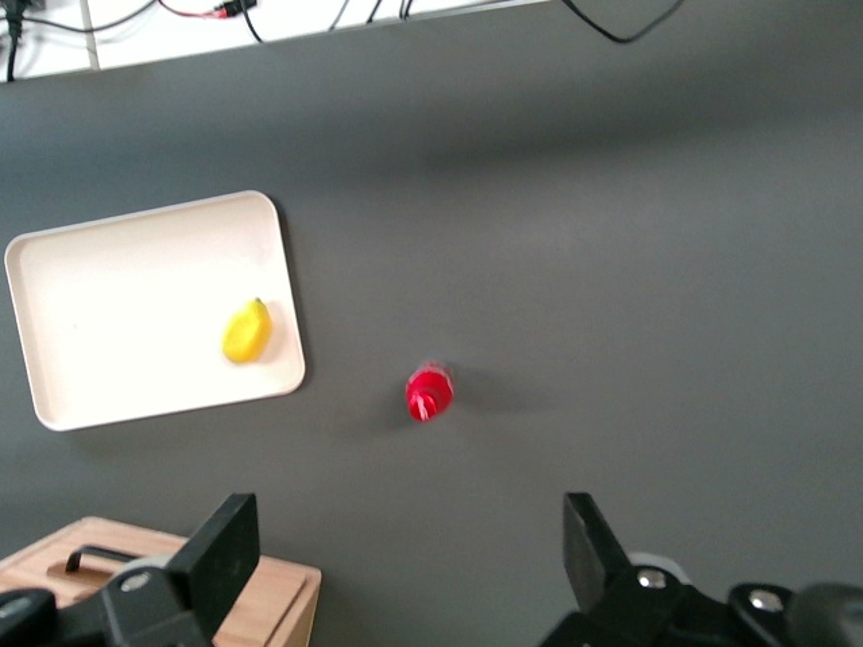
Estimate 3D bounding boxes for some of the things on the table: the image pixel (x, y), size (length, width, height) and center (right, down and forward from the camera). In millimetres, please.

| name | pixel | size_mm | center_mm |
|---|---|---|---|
| red bottle | [429, 391] | [53, 49, 115] | [-2, 76, 621] |

